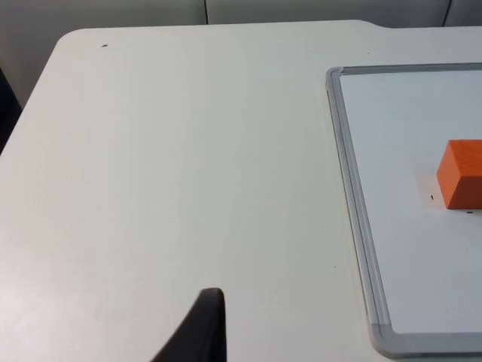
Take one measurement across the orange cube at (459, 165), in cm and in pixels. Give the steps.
True span ≈ 7.0 cm
Opposite edges: (459, 139), (459, 209)
Span in the image = 209 - 139 = 70 px
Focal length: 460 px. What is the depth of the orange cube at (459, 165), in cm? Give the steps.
Distance from the camera = focal length · true span / span in the image = 460 · 7.0 / 70 = 46.0 cm
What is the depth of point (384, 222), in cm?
46.8
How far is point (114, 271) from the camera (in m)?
0.443
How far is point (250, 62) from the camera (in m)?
0.672
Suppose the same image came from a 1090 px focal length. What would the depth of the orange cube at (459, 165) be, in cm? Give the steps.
Distance from the camera = focal length · true span / span in the image = 1090 · 7.0 / 70 = 109.0 cm
